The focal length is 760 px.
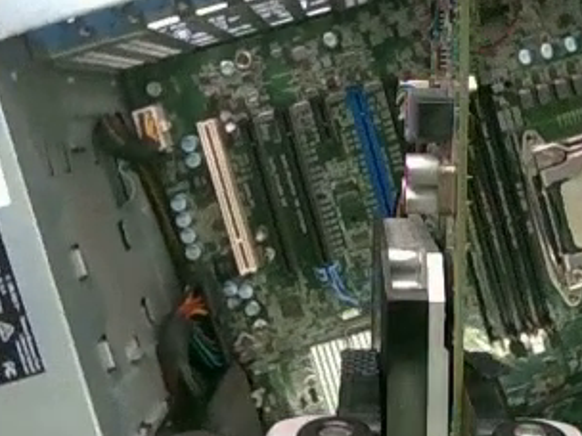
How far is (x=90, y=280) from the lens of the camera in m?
0.322

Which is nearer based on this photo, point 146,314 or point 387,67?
point 146,314

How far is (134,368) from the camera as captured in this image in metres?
0.344

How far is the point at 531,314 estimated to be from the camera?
420 millimetres

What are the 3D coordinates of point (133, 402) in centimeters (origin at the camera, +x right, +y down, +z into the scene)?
(-6.4, 7.6, 33.3)

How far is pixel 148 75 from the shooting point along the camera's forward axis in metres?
0.421

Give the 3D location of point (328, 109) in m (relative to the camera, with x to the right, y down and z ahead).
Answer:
(0.021, -0.060, 0.412)

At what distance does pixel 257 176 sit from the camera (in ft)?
1.383

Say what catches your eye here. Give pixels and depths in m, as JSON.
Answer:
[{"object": "gpu", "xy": [414, 305], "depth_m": 0.130}, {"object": "memory strips", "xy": [498, 226], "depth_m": 0.413}]

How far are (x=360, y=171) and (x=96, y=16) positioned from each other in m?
0.175

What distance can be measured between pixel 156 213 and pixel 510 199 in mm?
195

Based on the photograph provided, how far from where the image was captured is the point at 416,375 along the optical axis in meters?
0.131

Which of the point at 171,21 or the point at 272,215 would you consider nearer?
the point at 171,21

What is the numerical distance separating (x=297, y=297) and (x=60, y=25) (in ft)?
0.654

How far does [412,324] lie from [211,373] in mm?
281

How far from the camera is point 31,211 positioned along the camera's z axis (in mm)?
285

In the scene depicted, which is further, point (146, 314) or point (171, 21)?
point (146, 314)

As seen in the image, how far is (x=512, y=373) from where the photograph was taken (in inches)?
16.78
